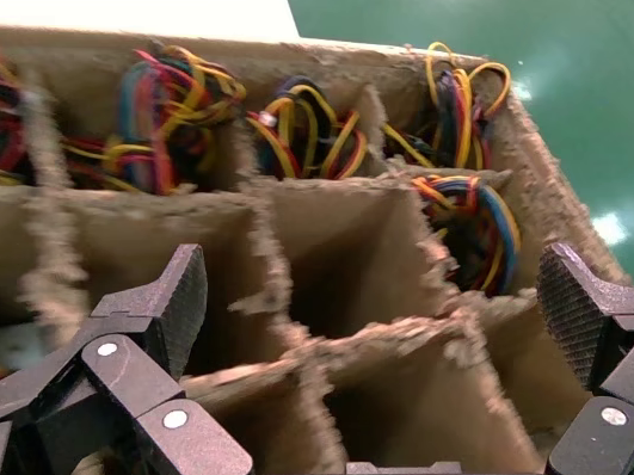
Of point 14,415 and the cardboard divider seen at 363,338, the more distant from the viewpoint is the cardboard divider seen at 363,338.
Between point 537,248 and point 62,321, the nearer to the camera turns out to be point 62,321.
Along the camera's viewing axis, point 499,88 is 363 millimetres out.
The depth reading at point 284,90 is 302 millimetres.
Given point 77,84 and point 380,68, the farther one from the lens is point 380,68.
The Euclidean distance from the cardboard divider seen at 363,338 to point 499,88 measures 217 millimetres.
